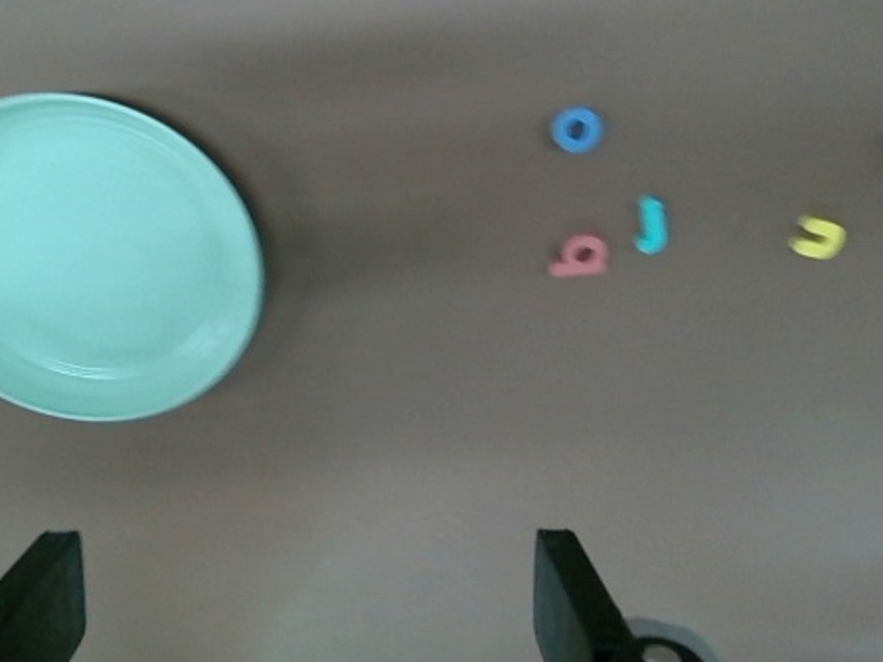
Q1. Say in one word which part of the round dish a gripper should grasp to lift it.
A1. Rim

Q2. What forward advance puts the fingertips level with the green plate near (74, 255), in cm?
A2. Close to 27.9 cm.

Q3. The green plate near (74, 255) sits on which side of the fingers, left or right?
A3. Left, as far as I can tell.

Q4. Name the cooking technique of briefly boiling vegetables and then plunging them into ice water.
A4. Blanching

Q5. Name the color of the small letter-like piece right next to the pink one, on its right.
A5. Turquoise

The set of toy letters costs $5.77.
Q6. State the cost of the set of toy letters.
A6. The set of toy letters costs $5.77.

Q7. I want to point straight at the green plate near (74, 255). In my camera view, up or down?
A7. In the picture, up.

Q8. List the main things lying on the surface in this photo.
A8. There is a round plate and four small colorful pieces shaped like letters.

